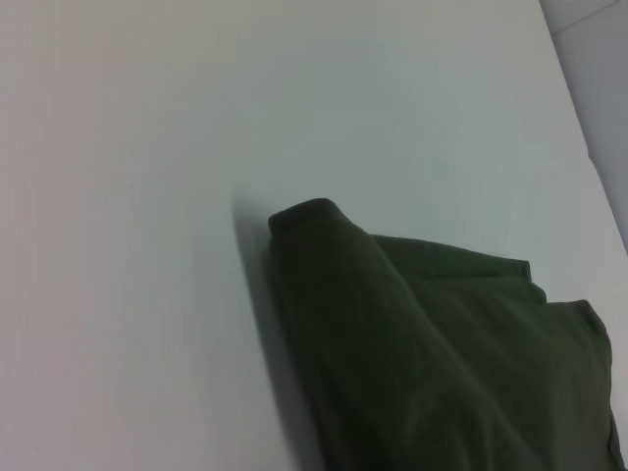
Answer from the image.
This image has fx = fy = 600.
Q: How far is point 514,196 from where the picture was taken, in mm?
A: 445 mm
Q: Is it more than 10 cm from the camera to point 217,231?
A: Yes
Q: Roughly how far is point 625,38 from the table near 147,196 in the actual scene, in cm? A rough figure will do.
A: 76 cm
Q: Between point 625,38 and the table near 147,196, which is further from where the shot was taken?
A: Point 625,38
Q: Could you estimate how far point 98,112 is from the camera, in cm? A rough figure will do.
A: 17 cm
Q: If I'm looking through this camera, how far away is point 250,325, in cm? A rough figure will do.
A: 19 cm
